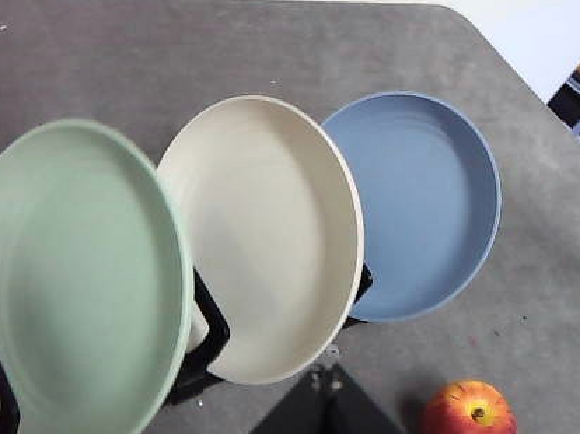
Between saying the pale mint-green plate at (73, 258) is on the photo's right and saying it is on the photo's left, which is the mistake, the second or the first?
the first
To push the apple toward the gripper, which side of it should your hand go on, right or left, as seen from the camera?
right
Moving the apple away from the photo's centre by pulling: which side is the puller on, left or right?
right
